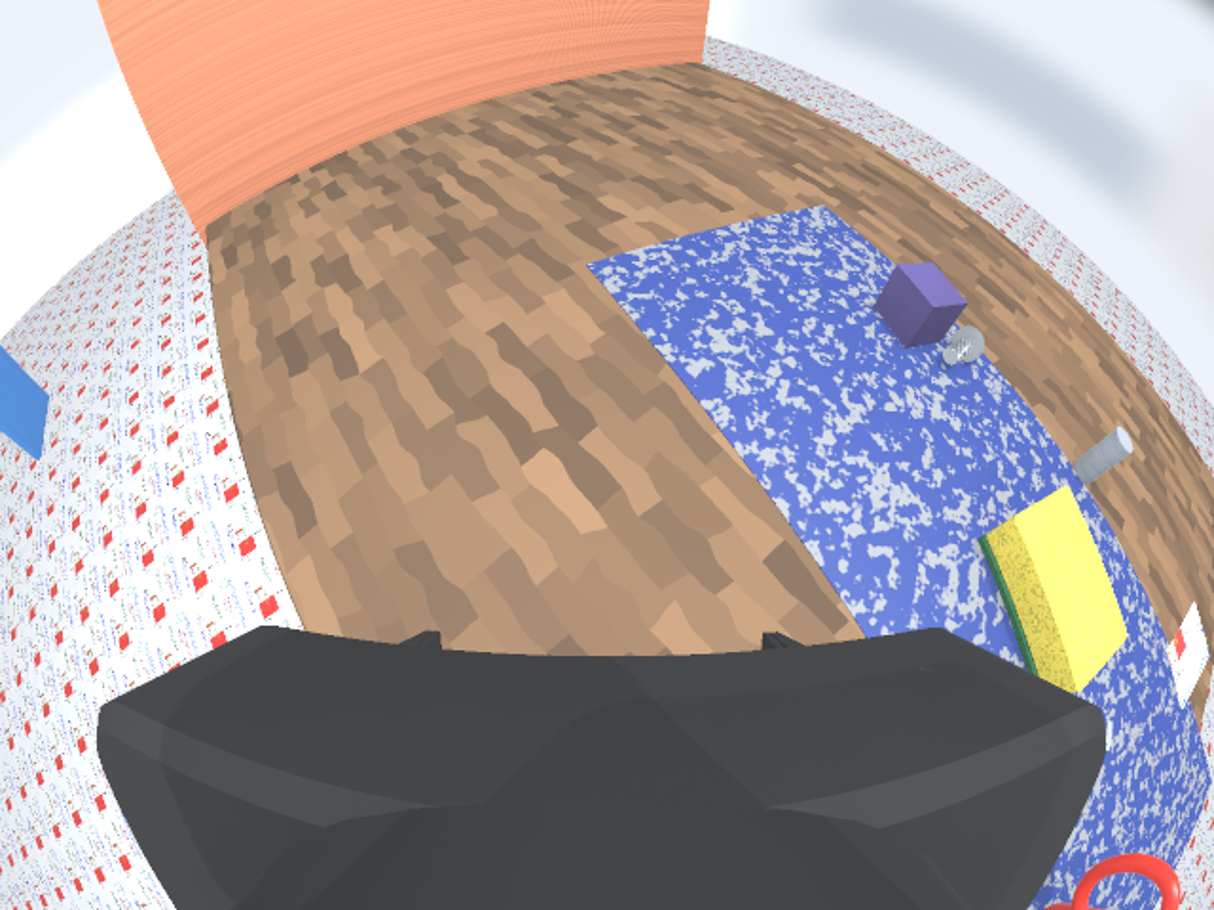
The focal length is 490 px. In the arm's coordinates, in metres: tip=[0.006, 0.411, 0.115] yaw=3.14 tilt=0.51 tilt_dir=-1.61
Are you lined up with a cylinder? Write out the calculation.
Cylinder: at (1103, 455)
Going straight down, the gripper lands at: (598, 664)
Gap right in the picture: about 0.327 m
Gap up in the picture: about 0.083 m
Picture right, in the arm's axes = (cos(yaw), sin(yaw)) = (cos(3.14), sin(3.14)) = (-1.000, 0.002)
Picture up, in the arm's axes = (-sin(yaw), cos(yaw)) = (-0.002, -1.000)
Move = gap right * picture right + gap up * picture up = 0.327 * (-1.000, 0.002) + 0.083 * (-0.002, -1.000) = (-0.327, -0.082) m
Goal = tip + move = (0.006, 0.411) + (-0.327, -0.082) = (-0.321, 0.329) m
Length of the move = sqrt((-0.327)^2 + (-0.082)^2) = 0.337 m
Lined up (within 0.02 m)? 0.337 >= 0.02, so no
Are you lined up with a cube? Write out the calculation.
Cube: at (919, 304)
Going straight down, the gripper lands at: (598, 664)
Gap right in the picture: about 0.190 m
Gap up in the picture: about 0.183 m
Picture right, in the arm's axes = (cos(yaw), sin(yaw)) = (cos(3.14), sin(3.14)) = (-1.000, 0.002)
Picture up, in the arm's axes = (-sin(yaw), cos(yaw)) = (-0.002, -1.000)
Move = gap right * picture right + gap up * picture up = 0.190 * (-1.000, 0.002) + 0.183 * (-0.002, -1.000) = (-0.190, -0.183) m
Goal = tip + move = (0.006, 0.411) + (-0.190, -0.183) = (-0.184, 0.228) m
Length of the move = sqrt((-0.190)^2 + (-0.183)^2) = 0.264 m
Lined up (within 0.02 m)? 0.264 >= 0.02, so no
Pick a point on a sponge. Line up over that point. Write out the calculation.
Sponge: at (1055, 592)
Going straight down, the gripper lands at: (598, 664)
Gap right in the picture: about 0.214 m
Gap up in the picture: about 0.003 m
Picture right, in the arm's axes = (cos(yaw), sin(yaw)) = (cos(3.14), sin(3.14)) = (-1.000, 0.002)
Picture up, in the arm's axes = (-sin(yaw), cos(yaw)) = (-0.002, -1.000)
Move = gap right * picture right + gap up * picture up = 0.214 * (-1.000, 0.002) + 0.003 * (-0.002, -1.000) = (-0.214, -0.003) m
Goal = tip + move = (0.006, 0.411) + (-0.214, -0.003) = (-0.208, 0.408) m
Length of the move = sqrt((-0.214)^2 + (-0.003)^2) = 0.214 m
Already lined up (within 0.02 m)? 0.214 >= 0.02, so no
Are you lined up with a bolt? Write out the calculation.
Bolt: at (964, 345)
Going straight down, the gripper lands at: (598, 664)
Gap right in the picture: about 0.231 m
Gap up in the picture: about 0.167 m
Picture right, in the arm's axes = (cos(yaw), sin(yaw)) = (cos(3.14), sin(3.14)) = (-1.000, 0.002)
Picture up, in the arm's axes = (-sin(yaw), cos(yaw)) = (-0.002, -1.000)
Move = gap right * picture right + gap up * picture up = 0.231 * (-1.000, 0.002) + 0.167 * (-0.002, -1.000) = (-0.231, -0.167) m
Goal = tip + move = (0.006, 0.411) + (-0.231, -0.167) = (-0.225, 0.244) m
Length of the move = sqrt((-0.231)^2 + (-0.167)^2) = 0.285 m
Lined up (within 0.02 m)? 0.285 >= 0.02, so no
